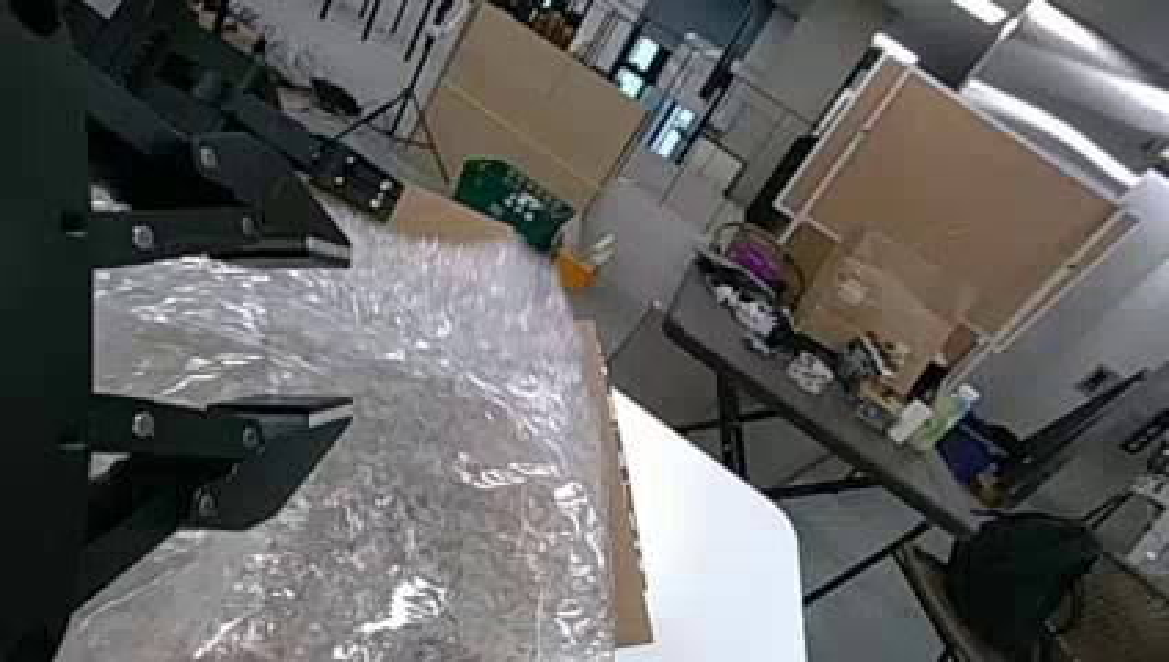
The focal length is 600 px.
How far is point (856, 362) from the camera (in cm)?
151.5
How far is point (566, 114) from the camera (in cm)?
330.0
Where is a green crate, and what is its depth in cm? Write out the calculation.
Position in the image: (511, 199)
Edges: (464, 169), (557, 228)
Apparent span = sqrt((557 - 464)^2 + (228 - 169)^2) = 110 px
Physical span ≈ 59.4 cm
Distance = focal length * physical span / apparent span = 600 * 59.4 / 110 = 324.0 cm
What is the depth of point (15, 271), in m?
0.082
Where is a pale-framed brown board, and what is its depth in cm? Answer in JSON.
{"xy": [966, 194], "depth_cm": 297.7}
